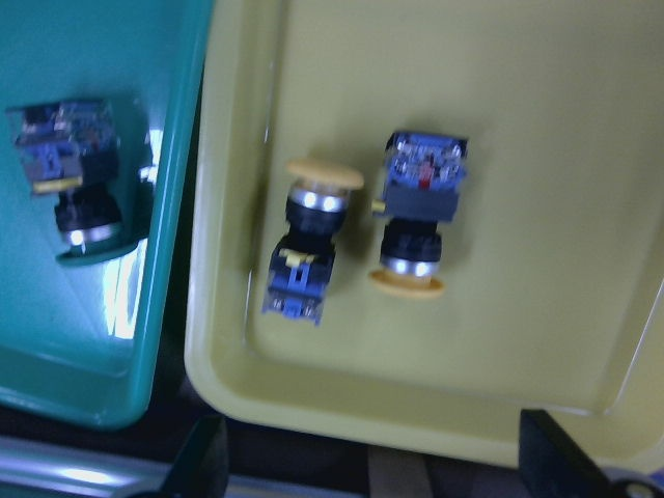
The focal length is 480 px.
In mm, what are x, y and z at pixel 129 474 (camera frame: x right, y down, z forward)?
(-103, 113, 242)

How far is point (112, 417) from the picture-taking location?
0.267 meters

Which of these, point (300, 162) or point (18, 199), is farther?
point (18, 199)

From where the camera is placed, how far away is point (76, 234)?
0.740 feet

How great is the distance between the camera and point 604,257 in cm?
24.8

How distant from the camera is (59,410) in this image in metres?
0.269

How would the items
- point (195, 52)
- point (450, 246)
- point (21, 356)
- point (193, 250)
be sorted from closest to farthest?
point (195, 52) → point (193, 250) → point (450, 246) → point (21, 356)

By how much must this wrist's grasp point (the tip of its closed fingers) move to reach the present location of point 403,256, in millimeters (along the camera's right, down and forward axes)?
(20, -54, 61)

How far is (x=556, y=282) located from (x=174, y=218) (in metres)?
0.196

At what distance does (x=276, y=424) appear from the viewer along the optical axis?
257 mm

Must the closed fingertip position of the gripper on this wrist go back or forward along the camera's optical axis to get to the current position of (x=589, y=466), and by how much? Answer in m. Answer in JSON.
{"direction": "back", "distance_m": 0.049}

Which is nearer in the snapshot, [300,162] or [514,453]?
[300,162]

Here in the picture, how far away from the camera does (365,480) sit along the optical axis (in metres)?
0.268

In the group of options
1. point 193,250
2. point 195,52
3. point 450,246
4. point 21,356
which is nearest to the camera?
point 195,52

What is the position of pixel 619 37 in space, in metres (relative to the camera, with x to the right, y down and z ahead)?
(0.130, -0.096, 0.218)

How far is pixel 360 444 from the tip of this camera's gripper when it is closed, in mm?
144

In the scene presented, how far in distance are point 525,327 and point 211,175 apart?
0.182 m

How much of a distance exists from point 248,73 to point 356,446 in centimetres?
21.9

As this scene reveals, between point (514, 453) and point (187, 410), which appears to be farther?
point (187, 410)

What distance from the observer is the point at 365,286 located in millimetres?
261

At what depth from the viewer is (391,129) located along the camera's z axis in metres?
0.237

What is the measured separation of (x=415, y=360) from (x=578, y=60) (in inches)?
6.75

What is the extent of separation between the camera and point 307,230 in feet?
0.727

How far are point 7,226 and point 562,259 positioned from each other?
0.299 metres

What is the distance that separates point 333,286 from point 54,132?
0.151 m

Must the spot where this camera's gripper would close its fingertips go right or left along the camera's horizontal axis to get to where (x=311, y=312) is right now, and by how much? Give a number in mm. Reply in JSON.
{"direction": "left", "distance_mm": 22}

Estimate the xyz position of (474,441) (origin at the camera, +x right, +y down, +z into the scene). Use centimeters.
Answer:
(7.4, 10.1, 25.4)
